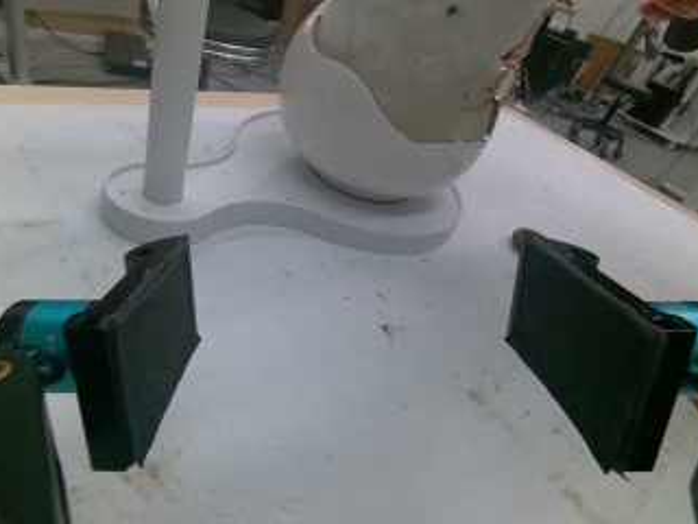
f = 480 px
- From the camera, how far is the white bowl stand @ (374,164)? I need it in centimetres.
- 26.5 cm.
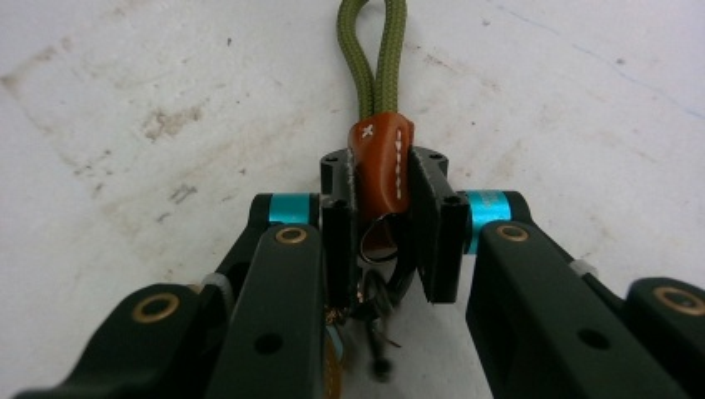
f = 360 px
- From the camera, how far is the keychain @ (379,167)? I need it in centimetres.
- 9.2 cm.
